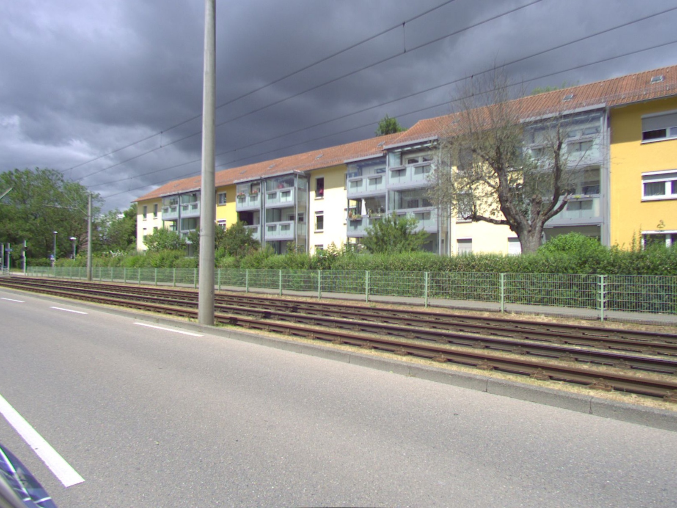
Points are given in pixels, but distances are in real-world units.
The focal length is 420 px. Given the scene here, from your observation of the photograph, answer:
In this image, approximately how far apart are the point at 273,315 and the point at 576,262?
9368 millimetres

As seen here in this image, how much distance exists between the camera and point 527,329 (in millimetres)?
8783

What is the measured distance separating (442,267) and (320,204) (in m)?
18.8

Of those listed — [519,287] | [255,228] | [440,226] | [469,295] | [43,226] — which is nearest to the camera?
[519,287]

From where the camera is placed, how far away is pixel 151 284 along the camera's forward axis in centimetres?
2778

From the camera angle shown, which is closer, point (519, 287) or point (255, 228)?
point (519, 287)

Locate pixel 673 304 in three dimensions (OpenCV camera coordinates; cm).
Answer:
(906, 132, 1132)

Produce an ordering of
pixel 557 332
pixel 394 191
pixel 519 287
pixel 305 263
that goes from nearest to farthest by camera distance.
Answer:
pixel 557 332 → pixel 519 287 → pixel 305 263 → pixel 394 191

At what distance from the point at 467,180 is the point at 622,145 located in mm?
8929

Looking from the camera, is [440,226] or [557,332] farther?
[440,226]

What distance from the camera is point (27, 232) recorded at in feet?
230

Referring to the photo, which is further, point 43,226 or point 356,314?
point 43,226

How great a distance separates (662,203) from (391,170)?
43.7 ft

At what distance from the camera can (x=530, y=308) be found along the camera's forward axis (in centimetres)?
1276

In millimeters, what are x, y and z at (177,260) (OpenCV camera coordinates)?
(-11674, 415, 30725)

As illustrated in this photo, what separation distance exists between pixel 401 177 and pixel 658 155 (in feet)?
40.6

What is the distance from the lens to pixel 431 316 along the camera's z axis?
1206 centimetres

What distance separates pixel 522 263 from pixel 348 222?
16.4 metres

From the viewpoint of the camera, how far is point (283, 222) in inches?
1420

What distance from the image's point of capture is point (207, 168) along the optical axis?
9902mm

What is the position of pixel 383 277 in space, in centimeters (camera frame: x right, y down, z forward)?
(190, 97, 1787)

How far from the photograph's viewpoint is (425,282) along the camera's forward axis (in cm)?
1385

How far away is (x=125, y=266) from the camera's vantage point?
35.7 meters
